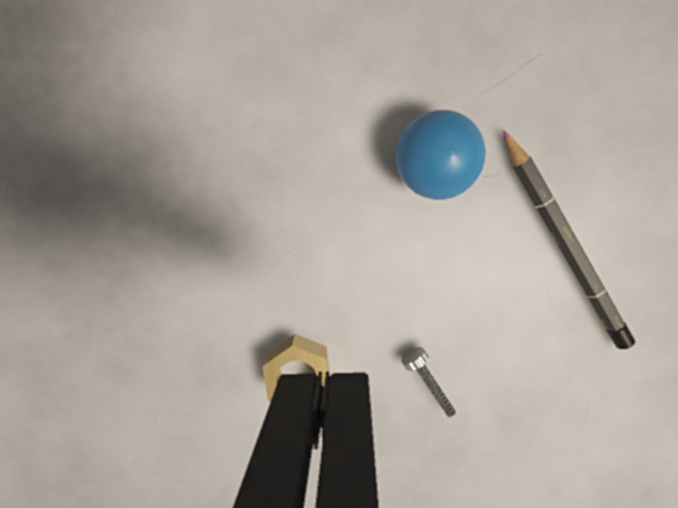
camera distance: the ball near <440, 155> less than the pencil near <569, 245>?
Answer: yes
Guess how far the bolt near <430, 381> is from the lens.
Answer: 22.3 centimetres
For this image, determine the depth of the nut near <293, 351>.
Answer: 21.0 centimetres
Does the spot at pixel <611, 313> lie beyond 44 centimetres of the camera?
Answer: no
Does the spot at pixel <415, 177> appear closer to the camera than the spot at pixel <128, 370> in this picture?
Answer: yes
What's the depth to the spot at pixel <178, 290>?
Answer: 22.1 centimetres
